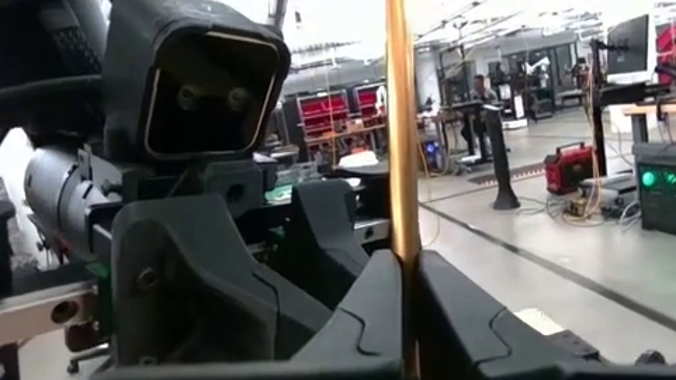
Depth estimate for the tan wooden utensil located at (399, 107), please. Measure in centimeters. Just the number.
10.7
Estimate the distance from the camera to the surface at (99, 176). Measure in centimeters. Just the number.
16.4
Where along the depth axis is the surface at (138, 223), counting from the camera, in centimeters? Just the number.
11.5
Depth reading at the surface at (229, 71), in centimeters? Just the number.
15.3
Which is the more faraway one, the surface at (645, 124) or the surface at (187, 144)?
surface at (645, 124)
Work out how far the surface at (336, 14) is from the camera's viewpoint. Measure in centimeters. Just the number.
535.4
